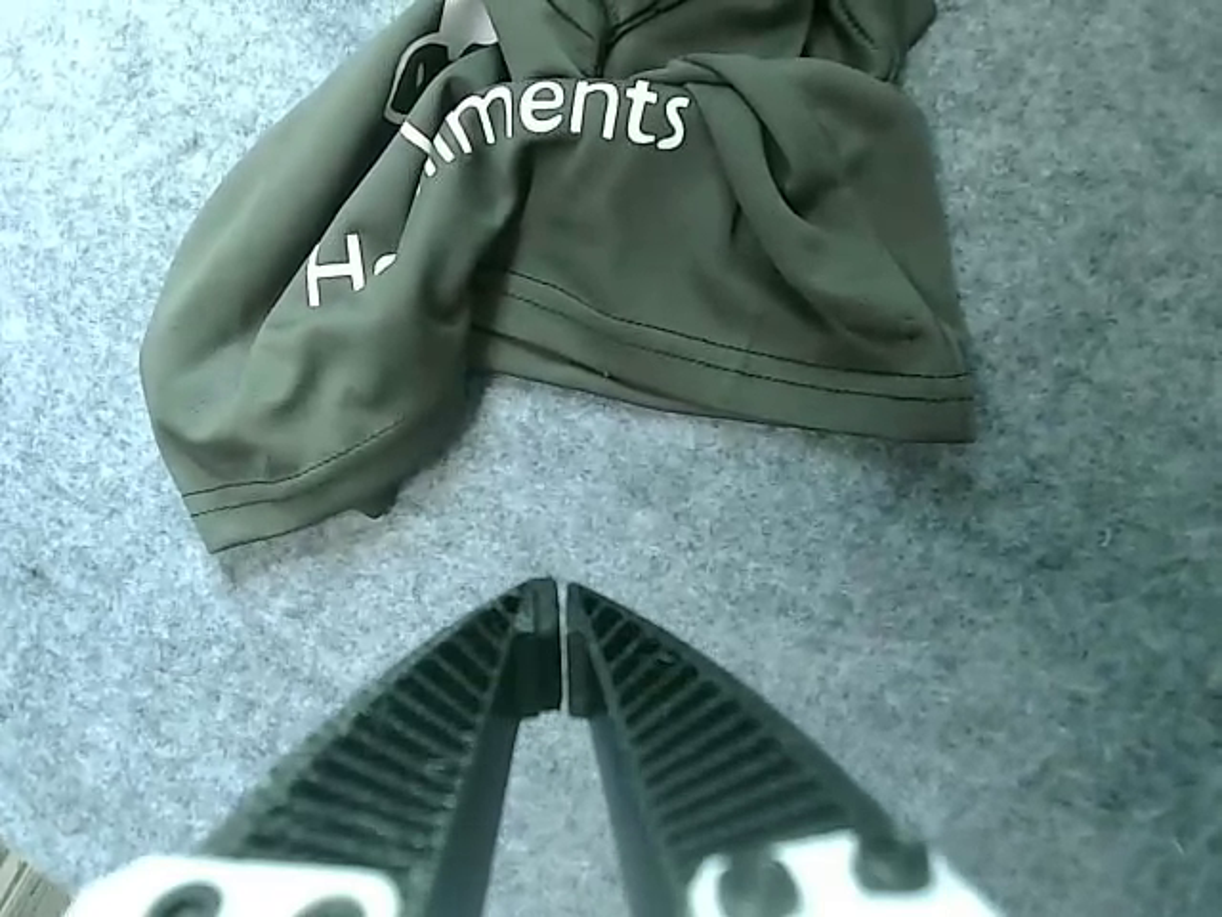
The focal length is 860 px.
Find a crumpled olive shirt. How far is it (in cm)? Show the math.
Pixel: (631, 232)
Opposite edges: (159, 300), (937, 183)
Size in pixels = sqrt((937 - 159)^2 + (300 - 183)^2) = 787 px
Physical size: about 22.2 cm
Distance = focal length * physical size / size in pixels = 860 * 22.2 / 787 = 24.3 cm
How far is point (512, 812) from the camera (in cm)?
25.3
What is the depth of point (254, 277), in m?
0.245
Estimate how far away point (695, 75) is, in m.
0.218
